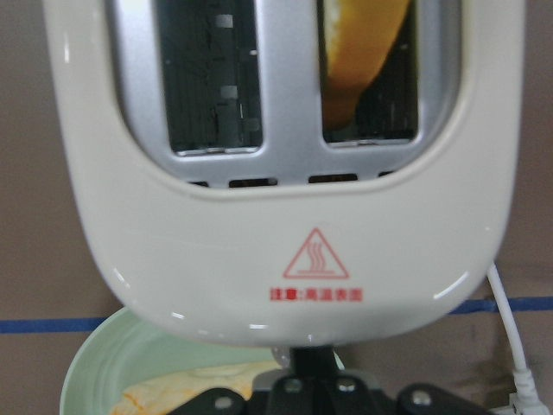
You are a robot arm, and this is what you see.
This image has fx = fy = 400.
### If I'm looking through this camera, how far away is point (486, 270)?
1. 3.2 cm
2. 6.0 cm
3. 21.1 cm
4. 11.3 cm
4

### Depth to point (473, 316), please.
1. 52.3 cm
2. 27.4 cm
2

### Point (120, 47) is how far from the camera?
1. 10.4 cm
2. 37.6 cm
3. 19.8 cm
1

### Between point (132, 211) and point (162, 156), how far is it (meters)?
0.017 m.

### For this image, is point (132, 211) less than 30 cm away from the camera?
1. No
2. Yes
2

